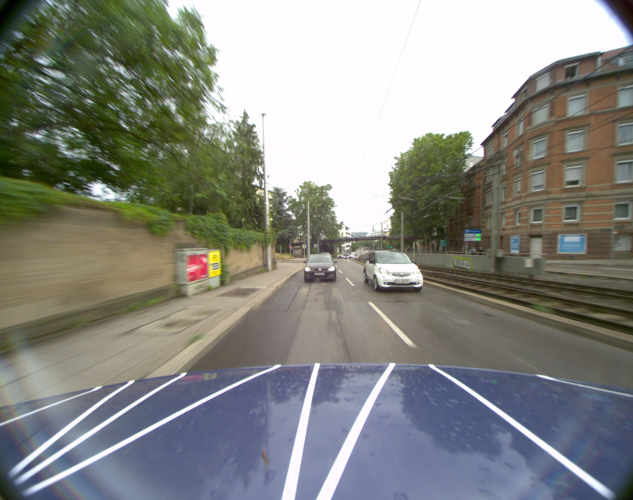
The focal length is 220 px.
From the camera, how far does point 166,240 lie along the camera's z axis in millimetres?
6400

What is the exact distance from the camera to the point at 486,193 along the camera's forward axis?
33.5 m

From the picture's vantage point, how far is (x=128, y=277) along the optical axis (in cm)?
520

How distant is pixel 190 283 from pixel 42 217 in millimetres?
3634

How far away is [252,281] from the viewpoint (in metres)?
11.0

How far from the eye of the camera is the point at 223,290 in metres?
8.47

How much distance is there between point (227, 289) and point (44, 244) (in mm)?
5475

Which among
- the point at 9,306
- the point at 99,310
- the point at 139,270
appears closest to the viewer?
the point at 9,306

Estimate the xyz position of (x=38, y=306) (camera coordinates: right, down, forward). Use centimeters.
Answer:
(-451, 87, 360)

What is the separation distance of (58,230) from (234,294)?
4796mm

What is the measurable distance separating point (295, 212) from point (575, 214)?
57.3 m

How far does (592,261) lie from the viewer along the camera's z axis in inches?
761

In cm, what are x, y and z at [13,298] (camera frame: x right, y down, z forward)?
(-454, 69, 332)

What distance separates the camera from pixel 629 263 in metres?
17.4

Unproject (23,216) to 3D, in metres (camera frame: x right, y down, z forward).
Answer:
(-4.39, -0.53, 3.32)

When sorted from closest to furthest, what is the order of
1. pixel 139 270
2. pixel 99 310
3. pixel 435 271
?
pixel 99 310 < pixel 139 270 < pixel 435 271

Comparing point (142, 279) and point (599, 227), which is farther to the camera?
point (599, 227)

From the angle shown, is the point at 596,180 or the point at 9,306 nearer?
the point at 9,306

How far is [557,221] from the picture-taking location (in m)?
22.1

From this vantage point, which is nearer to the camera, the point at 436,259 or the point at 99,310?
the point at 99,310

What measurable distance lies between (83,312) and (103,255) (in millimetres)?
1153

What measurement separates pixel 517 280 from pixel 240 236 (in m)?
14.5

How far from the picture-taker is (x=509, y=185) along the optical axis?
90.0 feet
